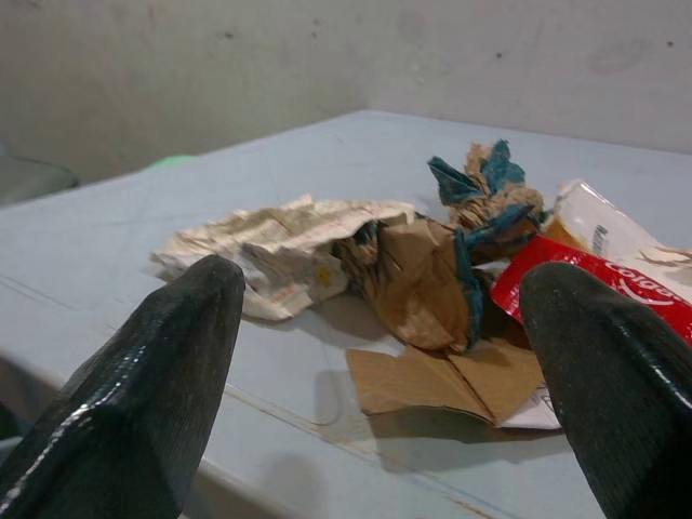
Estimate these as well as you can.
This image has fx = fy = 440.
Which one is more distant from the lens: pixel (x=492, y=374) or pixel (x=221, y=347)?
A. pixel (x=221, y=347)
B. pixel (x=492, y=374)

B. pixel (x=492, y=374)

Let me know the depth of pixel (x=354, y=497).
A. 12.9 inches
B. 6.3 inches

B. 6.3 inches

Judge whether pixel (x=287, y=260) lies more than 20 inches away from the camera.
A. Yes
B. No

B. No

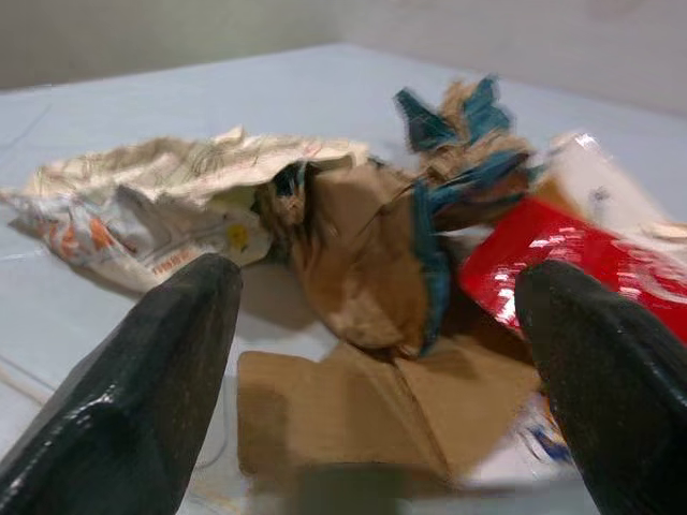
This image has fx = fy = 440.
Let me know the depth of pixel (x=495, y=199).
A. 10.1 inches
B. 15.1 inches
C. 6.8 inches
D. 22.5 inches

C. 6.8 inches

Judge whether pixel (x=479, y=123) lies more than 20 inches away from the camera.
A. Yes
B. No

B. No

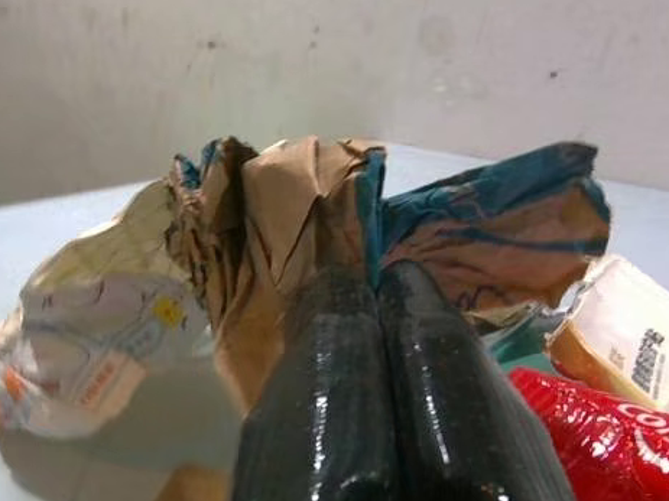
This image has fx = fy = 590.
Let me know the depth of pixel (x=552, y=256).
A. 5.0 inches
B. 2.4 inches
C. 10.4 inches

A. 5.0 inches

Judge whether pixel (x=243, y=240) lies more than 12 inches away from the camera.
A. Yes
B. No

B. No

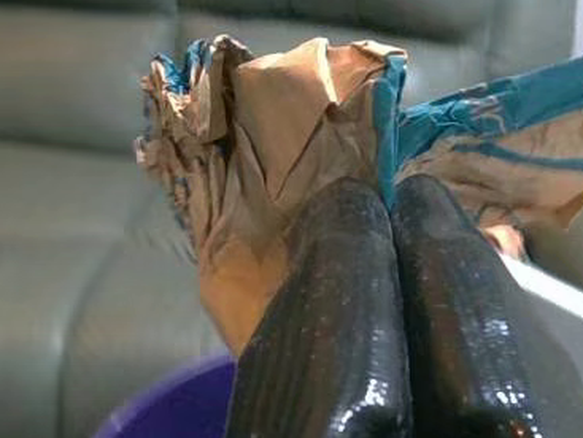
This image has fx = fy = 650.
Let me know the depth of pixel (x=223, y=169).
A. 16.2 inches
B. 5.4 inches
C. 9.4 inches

B. 5.4 inches

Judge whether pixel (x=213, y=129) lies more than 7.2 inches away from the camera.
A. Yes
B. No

B. No

